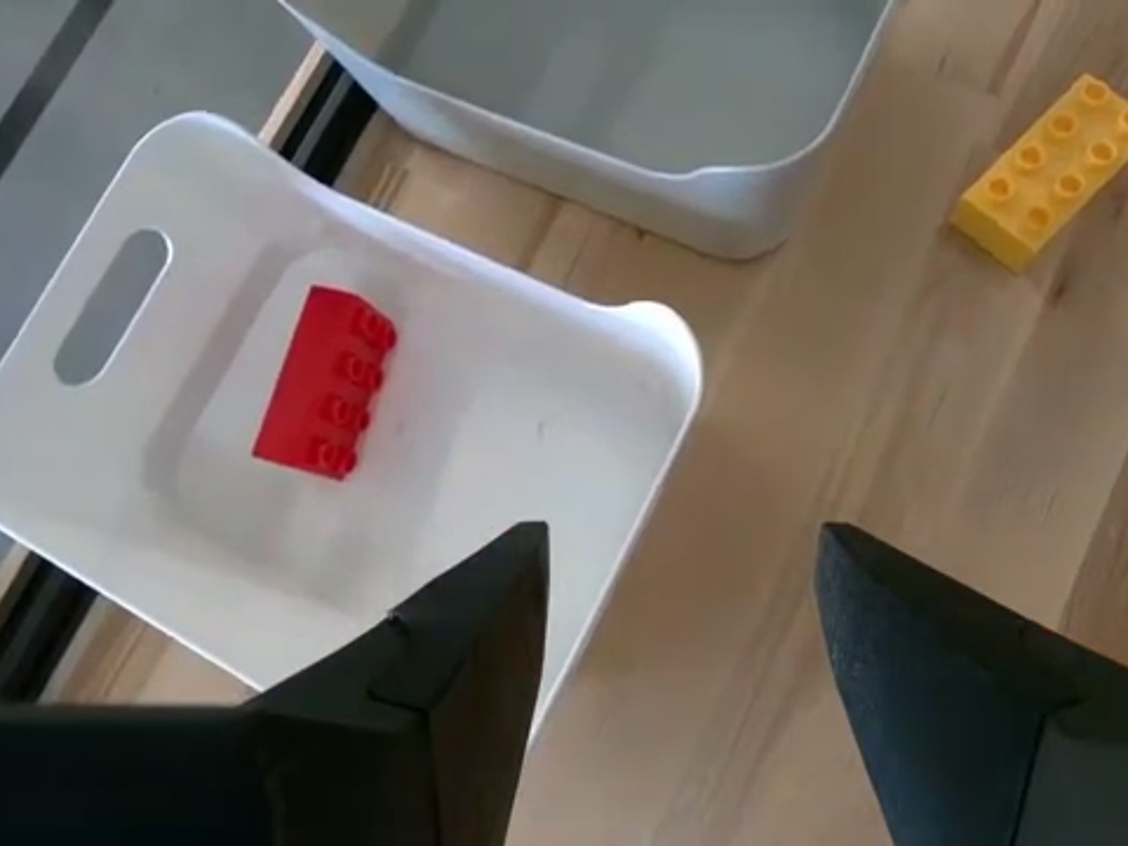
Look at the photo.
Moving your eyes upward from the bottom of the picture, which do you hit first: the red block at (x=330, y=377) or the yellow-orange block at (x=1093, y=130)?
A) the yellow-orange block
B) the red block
B
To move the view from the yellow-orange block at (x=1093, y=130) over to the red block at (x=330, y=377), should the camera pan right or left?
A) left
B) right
A
